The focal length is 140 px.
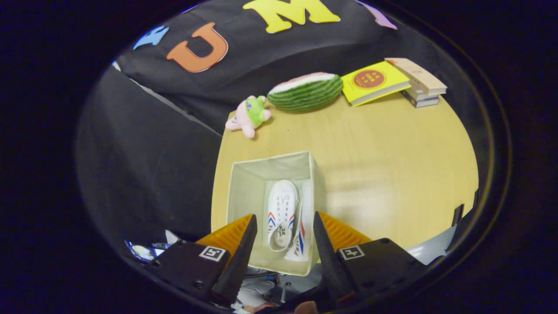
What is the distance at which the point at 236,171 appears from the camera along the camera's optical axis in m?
0.300

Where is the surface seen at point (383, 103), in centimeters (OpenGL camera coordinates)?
(38.5, 24.4, -38.9)

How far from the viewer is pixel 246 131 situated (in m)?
0.533

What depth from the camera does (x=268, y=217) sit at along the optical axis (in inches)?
14.65

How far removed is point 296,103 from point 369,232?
0.504m

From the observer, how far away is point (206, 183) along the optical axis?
924 millimetres

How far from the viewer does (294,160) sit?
27.1 cm

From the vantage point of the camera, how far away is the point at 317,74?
1.284ft

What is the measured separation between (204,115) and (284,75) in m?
0.564

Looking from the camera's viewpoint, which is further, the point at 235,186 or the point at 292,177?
the point at 292,177

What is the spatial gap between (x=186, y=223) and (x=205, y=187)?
0.363 metres

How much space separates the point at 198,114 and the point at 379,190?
39.69 inches

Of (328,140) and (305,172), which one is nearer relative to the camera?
(305,172)

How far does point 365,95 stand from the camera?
37.2 centimetres

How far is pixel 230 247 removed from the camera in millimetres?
80

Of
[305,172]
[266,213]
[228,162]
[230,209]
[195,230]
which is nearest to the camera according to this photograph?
[230,209]

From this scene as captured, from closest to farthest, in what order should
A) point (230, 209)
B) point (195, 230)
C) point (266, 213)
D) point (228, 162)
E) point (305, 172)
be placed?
point (230, 209)
point (305, 172)
point (266, 213)
point (228, 162)
point (195, 230)

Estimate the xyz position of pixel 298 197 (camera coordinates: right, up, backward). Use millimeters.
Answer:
(42, -119, -366)

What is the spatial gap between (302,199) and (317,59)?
2.207ft

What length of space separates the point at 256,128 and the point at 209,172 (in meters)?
0.622

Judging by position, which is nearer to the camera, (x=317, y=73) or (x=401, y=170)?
(x=401, y=170)

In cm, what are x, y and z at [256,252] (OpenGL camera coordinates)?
(-7.4, -30.0, -30.2)

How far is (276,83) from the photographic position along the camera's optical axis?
610 millimetres
